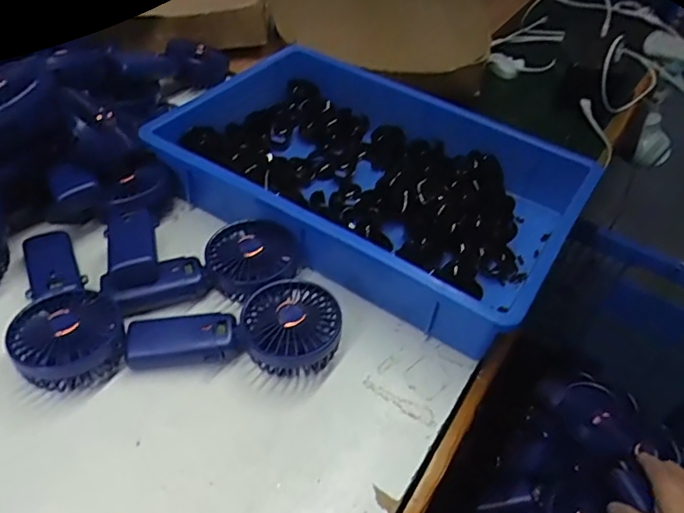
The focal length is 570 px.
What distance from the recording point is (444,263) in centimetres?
60.2

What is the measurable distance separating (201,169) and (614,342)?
1033 millimetres

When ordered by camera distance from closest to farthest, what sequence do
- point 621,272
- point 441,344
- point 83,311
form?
point 83,311 → point 441,344 → point 621,272

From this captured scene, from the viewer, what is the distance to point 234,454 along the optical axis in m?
0.449

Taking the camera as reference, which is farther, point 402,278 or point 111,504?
point 402,278

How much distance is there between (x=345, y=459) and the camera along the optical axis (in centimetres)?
45.3

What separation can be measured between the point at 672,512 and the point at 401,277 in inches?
12.75

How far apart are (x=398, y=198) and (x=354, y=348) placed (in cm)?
20.1

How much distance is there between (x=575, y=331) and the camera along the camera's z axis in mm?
1326

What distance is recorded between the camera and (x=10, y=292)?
0.543 m

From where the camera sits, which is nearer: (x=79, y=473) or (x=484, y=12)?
(x=79, y=473)

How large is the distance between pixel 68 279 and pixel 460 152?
0.475 m

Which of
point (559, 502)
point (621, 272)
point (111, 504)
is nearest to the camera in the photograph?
point (111, 504)

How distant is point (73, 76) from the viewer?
67.1cm

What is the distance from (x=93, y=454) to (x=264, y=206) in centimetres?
26.7

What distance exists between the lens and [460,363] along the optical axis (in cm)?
52.6

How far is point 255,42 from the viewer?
0.883m

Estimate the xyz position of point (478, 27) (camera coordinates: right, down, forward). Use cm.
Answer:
(23.2, -38.9, 96.8)

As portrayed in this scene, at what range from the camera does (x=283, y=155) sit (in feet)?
2.351

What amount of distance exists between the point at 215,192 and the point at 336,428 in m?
0.280

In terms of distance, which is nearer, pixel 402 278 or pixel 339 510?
pixel 339 510

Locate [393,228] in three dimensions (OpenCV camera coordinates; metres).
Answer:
(0.056, -0.030, 0.625)

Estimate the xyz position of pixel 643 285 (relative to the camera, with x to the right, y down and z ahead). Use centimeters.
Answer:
(52.4, 5.1, 99.0)
